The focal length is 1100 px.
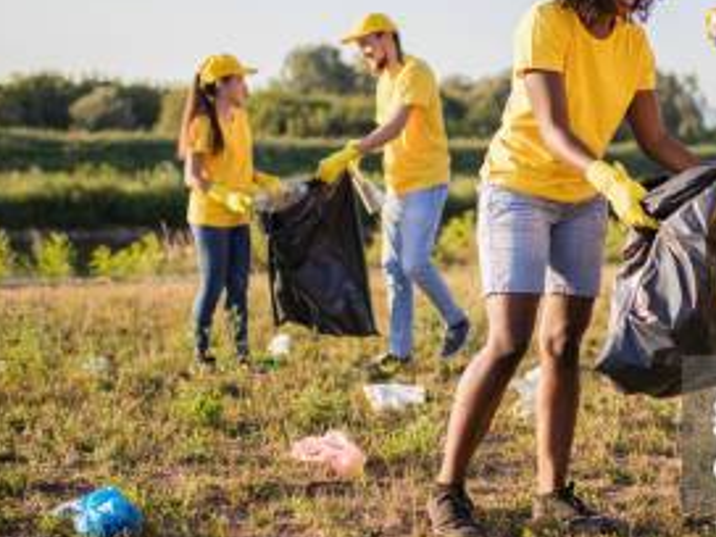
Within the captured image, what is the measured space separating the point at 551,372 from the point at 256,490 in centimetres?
117

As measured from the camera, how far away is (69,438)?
459cm

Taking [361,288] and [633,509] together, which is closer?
[633,509]

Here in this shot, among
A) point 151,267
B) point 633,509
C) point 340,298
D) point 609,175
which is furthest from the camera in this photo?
point 151,267

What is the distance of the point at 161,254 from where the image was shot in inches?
512

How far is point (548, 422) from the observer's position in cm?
340

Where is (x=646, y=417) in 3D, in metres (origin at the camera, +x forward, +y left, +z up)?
(4.63, -1.24, -0.64)

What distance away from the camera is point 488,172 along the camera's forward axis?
10.8 feet

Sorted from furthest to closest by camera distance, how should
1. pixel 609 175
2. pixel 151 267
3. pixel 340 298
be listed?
pixel 151 267, pixel 340 298, pixel 609 175

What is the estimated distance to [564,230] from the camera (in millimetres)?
3268

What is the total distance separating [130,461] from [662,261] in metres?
2.25

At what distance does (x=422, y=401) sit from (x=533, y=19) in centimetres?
229

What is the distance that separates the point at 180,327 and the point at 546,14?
4375 millimetres

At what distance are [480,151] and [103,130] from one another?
12.6m

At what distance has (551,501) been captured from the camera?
343cm

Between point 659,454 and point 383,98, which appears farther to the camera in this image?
point 383,98

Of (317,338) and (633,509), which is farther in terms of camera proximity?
(317,338)

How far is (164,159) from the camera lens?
32.5m

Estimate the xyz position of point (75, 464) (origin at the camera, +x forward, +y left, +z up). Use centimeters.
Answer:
(428, 102, -72)

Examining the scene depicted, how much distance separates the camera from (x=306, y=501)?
12.1 ft

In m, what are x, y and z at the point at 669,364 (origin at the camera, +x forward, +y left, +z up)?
(2.95, -0.85, -0.27)

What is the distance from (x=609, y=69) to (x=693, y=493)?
60.9 inches

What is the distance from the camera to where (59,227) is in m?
22.5
